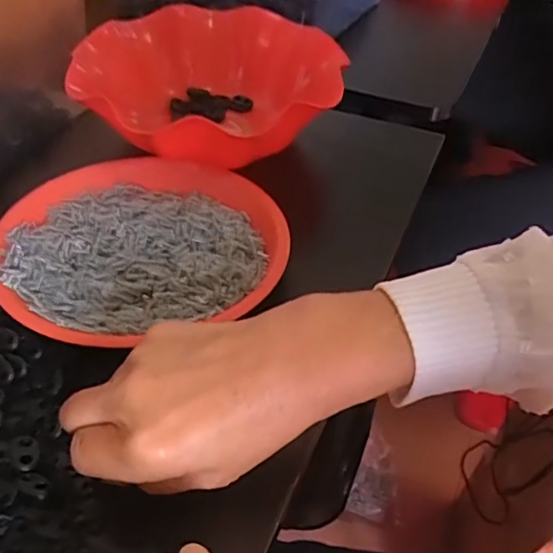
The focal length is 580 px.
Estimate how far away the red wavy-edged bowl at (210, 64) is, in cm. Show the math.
Opposite edges: (71, 53), (338, 103)
Actual span: about 24.0 cm
Apparent span = sqrt((338 - 71)^2 + (103 - 53)^2) = 272 px
Depth = focal length * actual span / apparent span = 580 * 24.0 / 272 = 51.2 cm
